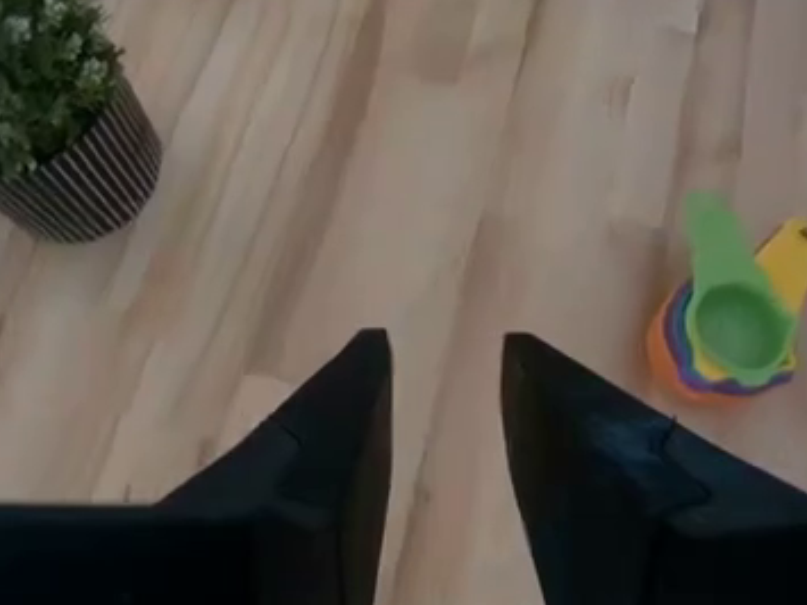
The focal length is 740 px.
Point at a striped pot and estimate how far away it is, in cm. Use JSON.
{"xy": [80, 196], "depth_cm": 50.1}
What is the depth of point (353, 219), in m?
0.562
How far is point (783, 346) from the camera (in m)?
0.448
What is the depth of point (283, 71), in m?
0.614
